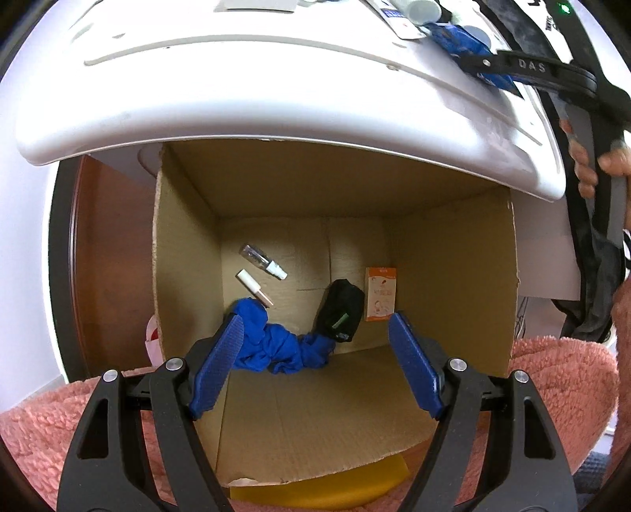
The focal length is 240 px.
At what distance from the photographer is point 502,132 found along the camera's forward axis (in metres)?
0.15

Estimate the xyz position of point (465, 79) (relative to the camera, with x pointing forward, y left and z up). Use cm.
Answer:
(14.2, -13.3, 15.9)

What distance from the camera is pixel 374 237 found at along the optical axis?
0.47m

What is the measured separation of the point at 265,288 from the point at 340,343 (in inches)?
7.03

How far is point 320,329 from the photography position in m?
0.43

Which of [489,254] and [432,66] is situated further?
[489,254]

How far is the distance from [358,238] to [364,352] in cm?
22.9

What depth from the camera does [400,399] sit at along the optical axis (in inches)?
11.00

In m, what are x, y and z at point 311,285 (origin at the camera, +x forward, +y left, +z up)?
(0.436, 0.010, -0.053)

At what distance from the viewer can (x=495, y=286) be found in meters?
0.24

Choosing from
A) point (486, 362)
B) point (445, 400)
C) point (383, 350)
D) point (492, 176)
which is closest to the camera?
point (445, 400)

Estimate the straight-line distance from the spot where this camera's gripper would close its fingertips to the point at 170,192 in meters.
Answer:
0.13

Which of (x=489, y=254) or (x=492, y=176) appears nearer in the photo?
(x=492, y=176)

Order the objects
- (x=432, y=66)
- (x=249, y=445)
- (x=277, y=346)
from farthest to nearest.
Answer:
(x=277, y=346)
(x=249, y=445)
(x=432, y=66)

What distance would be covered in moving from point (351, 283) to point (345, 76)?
0.38 meters

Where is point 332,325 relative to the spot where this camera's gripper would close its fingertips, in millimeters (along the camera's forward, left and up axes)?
(290, -27, -89)

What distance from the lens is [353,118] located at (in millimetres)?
112

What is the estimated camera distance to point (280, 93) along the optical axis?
0.10 metres

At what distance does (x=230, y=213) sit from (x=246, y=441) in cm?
32.7

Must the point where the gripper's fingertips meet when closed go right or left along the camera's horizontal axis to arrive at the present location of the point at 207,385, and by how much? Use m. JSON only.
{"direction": "left", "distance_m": 0.038}

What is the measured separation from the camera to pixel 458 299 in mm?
312

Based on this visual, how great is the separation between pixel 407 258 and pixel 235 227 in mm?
320

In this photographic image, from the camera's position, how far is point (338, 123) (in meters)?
0.11

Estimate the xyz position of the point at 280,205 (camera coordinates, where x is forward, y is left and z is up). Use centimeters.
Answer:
(33.4, 5.2, 7.2)

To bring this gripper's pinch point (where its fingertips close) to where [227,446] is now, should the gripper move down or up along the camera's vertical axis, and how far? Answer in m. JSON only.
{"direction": "down", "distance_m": 0.174}

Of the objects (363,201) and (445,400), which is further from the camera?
(363,201)

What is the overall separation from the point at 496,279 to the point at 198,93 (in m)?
0.34
